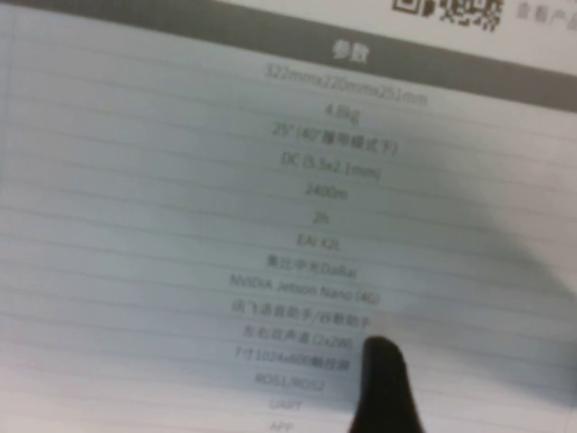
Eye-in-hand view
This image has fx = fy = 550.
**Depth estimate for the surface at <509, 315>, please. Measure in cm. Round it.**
12 centimetres or so.

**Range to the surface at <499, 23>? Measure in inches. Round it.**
It's roughly 4 inches from the lens.

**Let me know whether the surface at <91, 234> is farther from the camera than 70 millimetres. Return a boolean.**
True

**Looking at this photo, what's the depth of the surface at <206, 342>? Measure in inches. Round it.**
It's about 5 inches away.

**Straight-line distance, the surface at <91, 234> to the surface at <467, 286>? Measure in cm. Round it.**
About 8 centimetres, straight-line.

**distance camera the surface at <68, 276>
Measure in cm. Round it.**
Approximately 12 centimetres.

